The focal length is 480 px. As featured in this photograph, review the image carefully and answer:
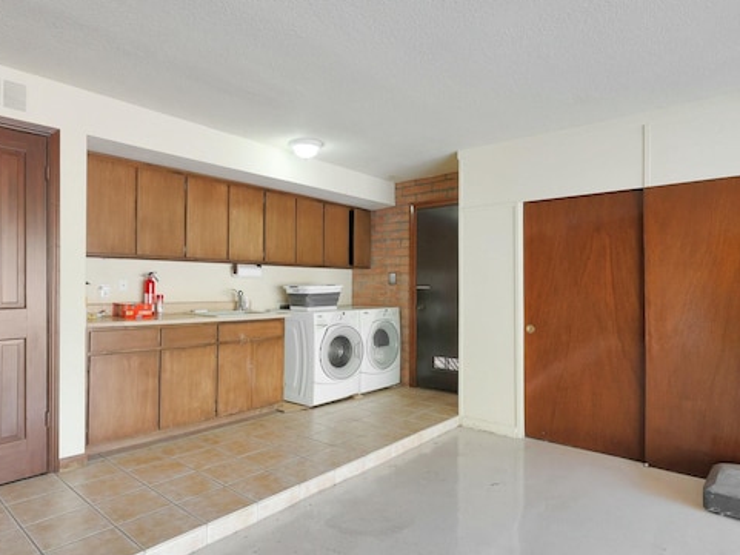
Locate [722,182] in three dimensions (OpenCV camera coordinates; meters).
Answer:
(2.20, -0.59, 3.12)

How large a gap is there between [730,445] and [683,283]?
1048 mm

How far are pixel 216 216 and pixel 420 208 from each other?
2267mm

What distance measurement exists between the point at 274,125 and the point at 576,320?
2.70 m

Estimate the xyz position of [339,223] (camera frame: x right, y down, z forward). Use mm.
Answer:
(-358, -604, 5406)

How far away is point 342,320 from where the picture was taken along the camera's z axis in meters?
4.61

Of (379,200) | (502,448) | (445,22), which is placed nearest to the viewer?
(445,22)

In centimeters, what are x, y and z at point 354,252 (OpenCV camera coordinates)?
(-19, -28, 555)

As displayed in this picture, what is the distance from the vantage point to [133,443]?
10.7 feet

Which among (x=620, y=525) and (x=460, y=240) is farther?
(x=460, y=240)

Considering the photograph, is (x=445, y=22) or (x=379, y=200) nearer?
(x=445, y=22)

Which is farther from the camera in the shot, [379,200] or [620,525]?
[379,200]

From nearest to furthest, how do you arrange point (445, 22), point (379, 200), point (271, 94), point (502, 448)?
point (445, 22)
point (271, 94)
point (502, 448)
point (379, 200)

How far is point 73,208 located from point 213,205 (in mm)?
1324

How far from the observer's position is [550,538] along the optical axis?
2.35 metres

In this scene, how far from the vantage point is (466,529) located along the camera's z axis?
94.9 inches

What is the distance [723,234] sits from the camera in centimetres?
313

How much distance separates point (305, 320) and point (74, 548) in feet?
8.63

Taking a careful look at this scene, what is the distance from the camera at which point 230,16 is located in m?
2.12

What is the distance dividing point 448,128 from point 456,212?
1486 millimetres

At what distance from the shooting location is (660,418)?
332 centimetres

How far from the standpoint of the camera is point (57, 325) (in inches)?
111

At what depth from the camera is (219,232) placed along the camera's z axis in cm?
418
